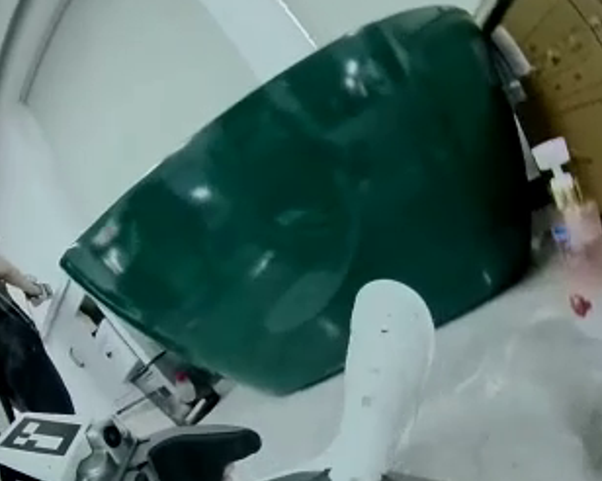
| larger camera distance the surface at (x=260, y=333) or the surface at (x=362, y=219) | The surface at (x=260, y=333) |
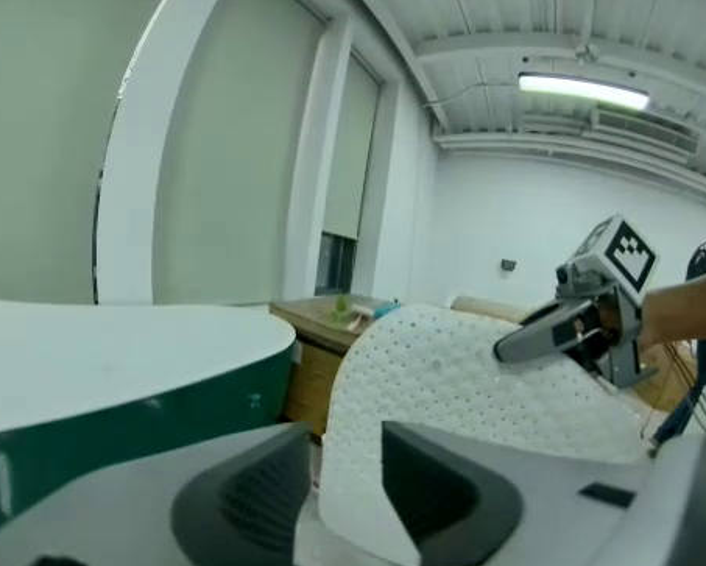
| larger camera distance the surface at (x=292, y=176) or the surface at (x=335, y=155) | The surface at (x=335, y=155) |
